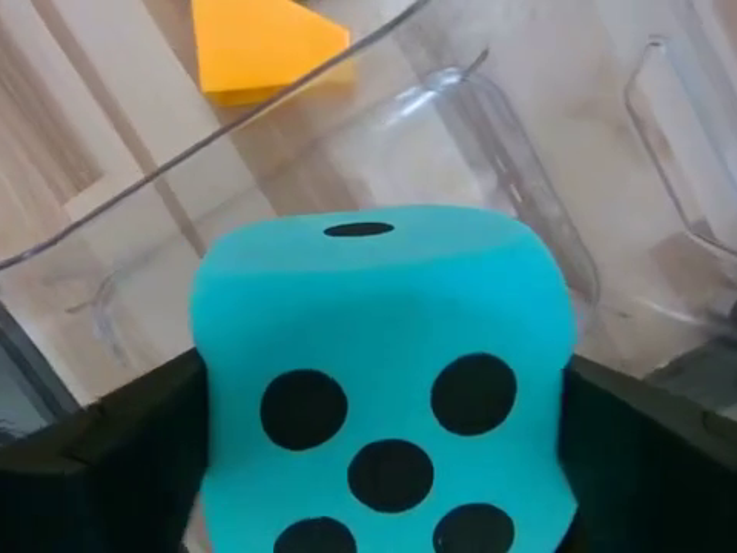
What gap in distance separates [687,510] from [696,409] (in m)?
0.016

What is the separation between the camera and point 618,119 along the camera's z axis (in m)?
0.245

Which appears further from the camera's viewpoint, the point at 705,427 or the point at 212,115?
the point at 212,115

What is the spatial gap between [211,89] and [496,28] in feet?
0.439

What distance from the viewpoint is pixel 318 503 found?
89 mm

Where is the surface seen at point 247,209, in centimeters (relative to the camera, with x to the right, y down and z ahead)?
(-5.9, -3.2, 23.9)

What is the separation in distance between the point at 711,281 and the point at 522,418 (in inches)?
8.76

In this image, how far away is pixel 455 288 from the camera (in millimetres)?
86

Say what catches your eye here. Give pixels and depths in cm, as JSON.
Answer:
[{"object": "teal black-dotted die", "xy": [380, 354], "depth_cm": 8.6}]

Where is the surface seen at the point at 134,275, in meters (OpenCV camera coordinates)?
(-0.116, 0.000, 0.240)

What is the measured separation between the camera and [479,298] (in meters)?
0.087

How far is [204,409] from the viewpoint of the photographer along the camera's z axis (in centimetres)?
8.9

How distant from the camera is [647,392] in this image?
0.084 meters

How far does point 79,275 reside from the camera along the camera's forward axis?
23.9 cm

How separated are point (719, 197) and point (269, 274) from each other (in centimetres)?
25.6

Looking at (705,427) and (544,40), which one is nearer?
(705,427)

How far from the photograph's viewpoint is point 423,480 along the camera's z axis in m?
0.091
